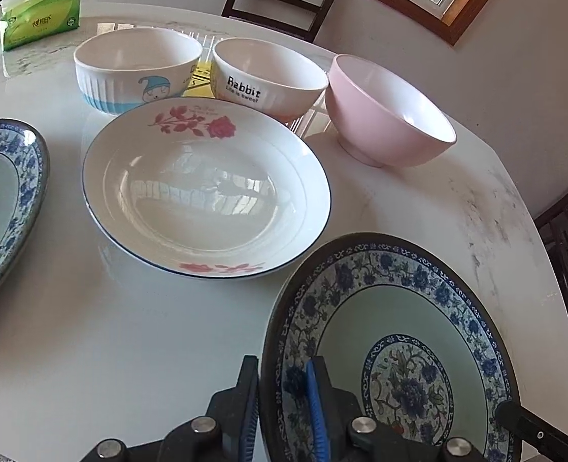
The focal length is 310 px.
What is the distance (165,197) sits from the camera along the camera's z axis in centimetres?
20.4

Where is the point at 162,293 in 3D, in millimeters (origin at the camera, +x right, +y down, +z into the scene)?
(-69, 34, 164)

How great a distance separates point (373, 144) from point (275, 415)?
24.6 cm

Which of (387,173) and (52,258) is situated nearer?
(52,258)

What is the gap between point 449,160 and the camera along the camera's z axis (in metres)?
0.452

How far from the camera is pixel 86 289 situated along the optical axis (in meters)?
0.148

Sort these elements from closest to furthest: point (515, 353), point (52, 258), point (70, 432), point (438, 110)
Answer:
point (70, 432)
point (52, 258)
point (515, 353)
point (438, 110)

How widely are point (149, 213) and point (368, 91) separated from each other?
28.0 cm

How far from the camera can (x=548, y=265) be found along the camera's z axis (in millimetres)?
440

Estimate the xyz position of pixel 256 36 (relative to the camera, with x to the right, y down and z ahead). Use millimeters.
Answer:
(-47, -351, 479)

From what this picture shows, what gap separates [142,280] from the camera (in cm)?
16.4

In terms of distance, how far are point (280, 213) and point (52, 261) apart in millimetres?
160

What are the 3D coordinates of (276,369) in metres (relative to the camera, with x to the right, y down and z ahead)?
(-0.003, 0.051, 0.107)

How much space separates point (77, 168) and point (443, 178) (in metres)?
0.426

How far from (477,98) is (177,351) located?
1521mm

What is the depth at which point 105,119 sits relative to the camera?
23.2cm

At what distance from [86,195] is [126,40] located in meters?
0.197

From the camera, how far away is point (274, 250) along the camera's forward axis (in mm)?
191

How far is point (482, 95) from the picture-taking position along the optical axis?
1.113 meters

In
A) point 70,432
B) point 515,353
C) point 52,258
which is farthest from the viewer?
point 515,353

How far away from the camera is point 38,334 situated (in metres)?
0.122

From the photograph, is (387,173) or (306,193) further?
(387,173)

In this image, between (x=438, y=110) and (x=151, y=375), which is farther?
(x=438, y=110)
